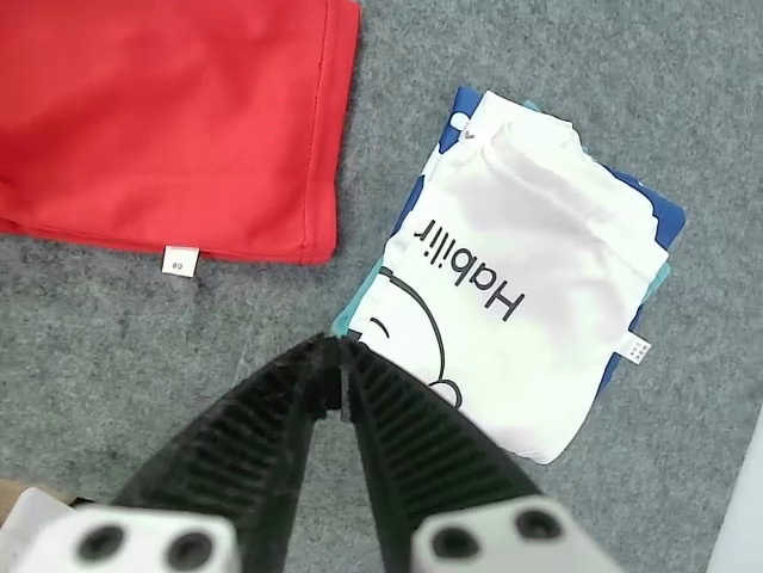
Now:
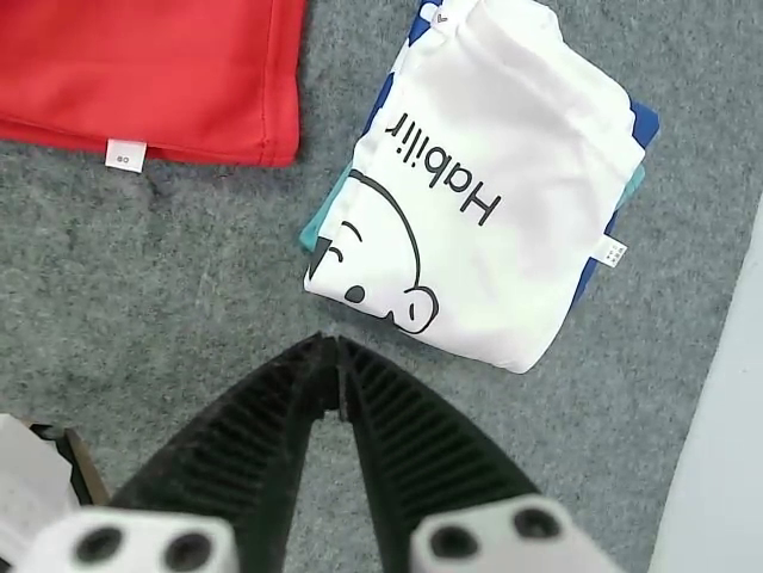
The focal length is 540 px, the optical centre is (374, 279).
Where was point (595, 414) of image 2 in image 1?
[623, 501]
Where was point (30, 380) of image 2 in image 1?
[78, 458]
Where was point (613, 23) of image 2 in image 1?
[639, 119]
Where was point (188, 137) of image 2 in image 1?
[234, 240]
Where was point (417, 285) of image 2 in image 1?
[441, 379]
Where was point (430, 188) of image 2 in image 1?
[456, 285]
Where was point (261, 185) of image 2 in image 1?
[297, 278]
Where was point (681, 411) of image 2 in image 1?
[715, 499]
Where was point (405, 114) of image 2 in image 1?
[433, 220]
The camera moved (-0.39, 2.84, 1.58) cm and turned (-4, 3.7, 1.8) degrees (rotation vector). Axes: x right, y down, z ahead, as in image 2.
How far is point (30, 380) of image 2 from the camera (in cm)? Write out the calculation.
Same point in image 1: (78, 458)
Lens distortion: small
Without the rotation = (78, 458) rotated by (4, -3.7, -1.8) degrees = (43, 433)
Shift in y = 433 - 380 = 53 px
Pixels from centre = 433 - 279 = 154 px
Depth = (focal length · move down - pixels from centre · move ahead) / shift = (540 · 2.84 - 154 · 1.58) / 53 = (1533.6 - 243.32) / 53 = 1290.28 / 53 = 24.3 cm
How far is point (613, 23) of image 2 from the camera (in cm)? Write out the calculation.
Same point in image 1: (639, 119)
Lens distortion: small
Without the rotation = (639, 119) rotated by (4, -3.7, -1.8) degrees = (597, 75)
Shift in y = 75 - 23 = 52 px
Pixels from centre = 75 - 279 = -204 px
Depth = (focal length · move down - pixels from centre · move ahead) / shift = (540 · 2.84 - (-204) · 1.58) / 52 = (1533.6 - (-322.32)) / 52 = 1855.92 / 52 = 35.7 cm
